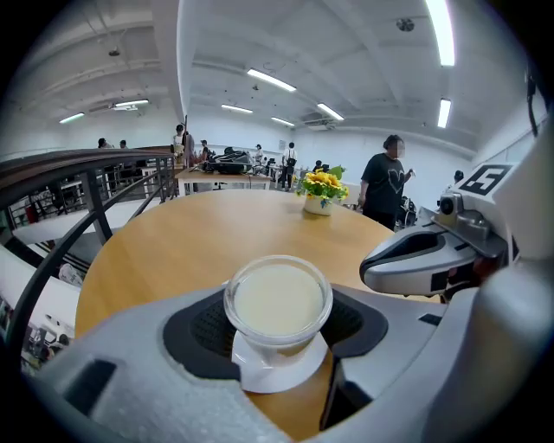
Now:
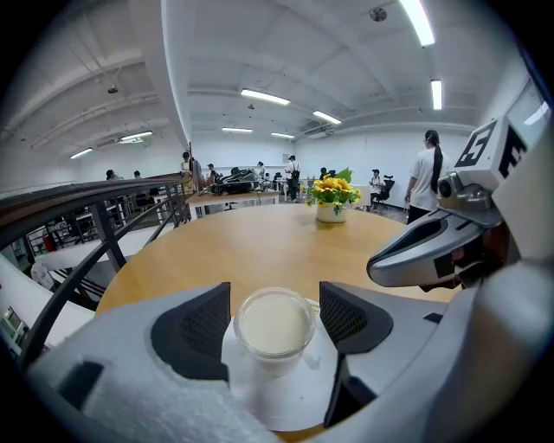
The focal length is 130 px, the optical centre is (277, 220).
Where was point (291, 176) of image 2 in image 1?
[286, 164]
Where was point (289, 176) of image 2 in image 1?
[285, 163]
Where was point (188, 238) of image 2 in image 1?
[176, 215]
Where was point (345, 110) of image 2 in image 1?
[350, 108]
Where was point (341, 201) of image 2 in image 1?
[329, 195]
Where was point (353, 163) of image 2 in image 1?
[347, 161]
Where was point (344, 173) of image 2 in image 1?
[337, 170]
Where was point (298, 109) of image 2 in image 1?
[303, 98]
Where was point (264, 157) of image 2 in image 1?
[260, 140]
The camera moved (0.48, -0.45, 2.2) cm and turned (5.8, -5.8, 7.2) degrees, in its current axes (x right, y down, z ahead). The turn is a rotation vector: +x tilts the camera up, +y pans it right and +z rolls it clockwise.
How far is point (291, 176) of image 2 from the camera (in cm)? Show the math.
Match in image 1: (286, 164)
Lens distortion: small
Without the rotation = (286, 164) rotated by (-5.8, 5.8, -7.2) degrees = (293, 177)
Parallax in x = 293 − 291 = 2 px, too small to triangulate
Depth by eye ≈ 422.5 cm
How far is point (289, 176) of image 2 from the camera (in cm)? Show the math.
Match in image 1: (285, 163)
Lens distortion: small
Without the rotation = (285, 163) rotated by (-5.8, 5.8, -7.2) degrees = (292, 176)
Parallax in x = 292 − 289 = 3 px, too small to triangulate
Depth by eye ≈ 429.8 cm
